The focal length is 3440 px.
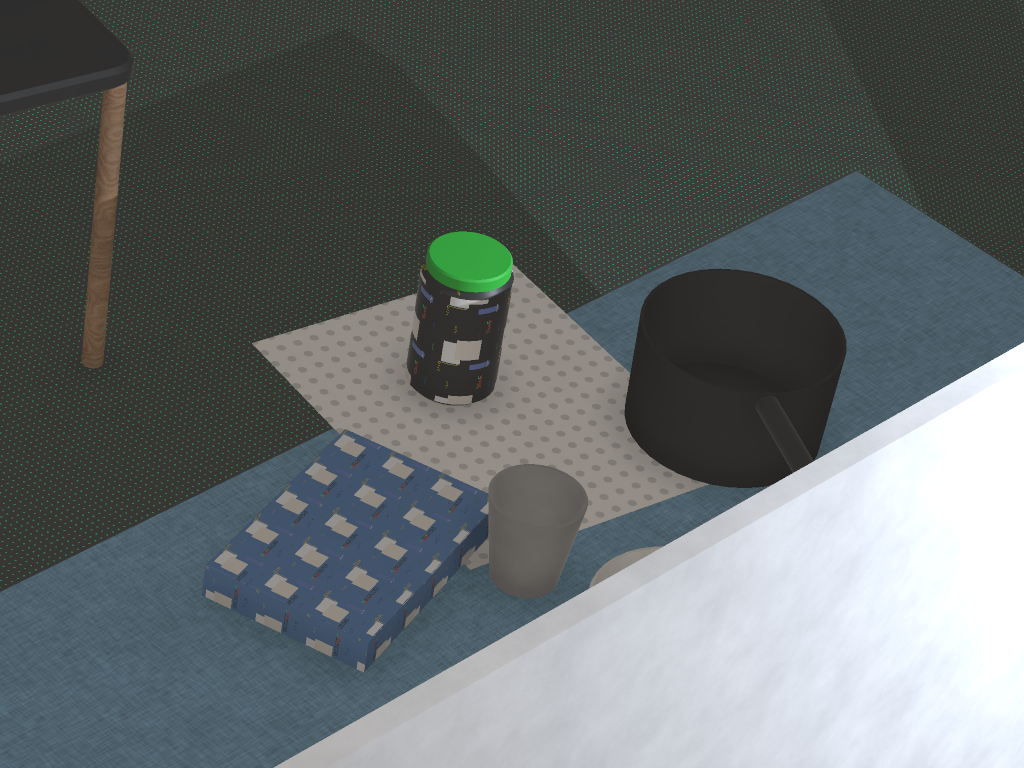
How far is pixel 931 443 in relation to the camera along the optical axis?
8.436 feet

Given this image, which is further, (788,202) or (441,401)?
(788,202)

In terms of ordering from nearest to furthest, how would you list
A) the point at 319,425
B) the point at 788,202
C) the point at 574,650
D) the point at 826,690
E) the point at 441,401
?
the point at 574,650, the point at 826,690, the point at 441,401, the point at 319,425, the point at 788,202

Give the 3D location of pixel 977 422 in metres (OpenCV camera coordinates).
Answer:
(0.353, 0.029, 2.612)

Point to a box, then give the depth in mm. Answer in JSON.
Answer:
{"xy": [350, 549], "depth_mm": 3071}

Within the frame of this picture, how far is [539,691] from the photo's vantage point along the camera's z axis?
2324mm

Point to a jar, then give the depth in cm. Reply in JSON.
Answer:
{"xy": [460, 318], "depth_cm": 324.9}

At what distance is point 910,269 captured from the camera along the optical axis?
11.862 feet

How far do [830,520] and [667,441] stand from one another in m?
0.764

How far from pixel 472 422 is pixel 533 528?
28.2cm

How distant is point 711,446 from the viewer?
10.666 feet

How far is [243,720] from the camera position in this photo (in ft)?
9.618

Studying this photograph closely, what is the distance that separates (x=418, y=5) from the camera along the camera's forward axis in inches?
206.43

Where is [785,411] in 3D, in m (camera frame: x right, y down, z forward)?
(0.257, 0.026, 3.230)

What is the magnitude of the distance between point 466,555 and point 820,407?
1.257ft

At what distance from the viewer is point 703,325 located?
3.397 m

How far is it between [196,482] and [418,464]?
44.51 inches

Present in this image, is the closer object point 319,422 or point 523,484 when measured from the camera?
point 523,484

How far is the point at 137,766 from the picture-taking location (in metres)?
2.870
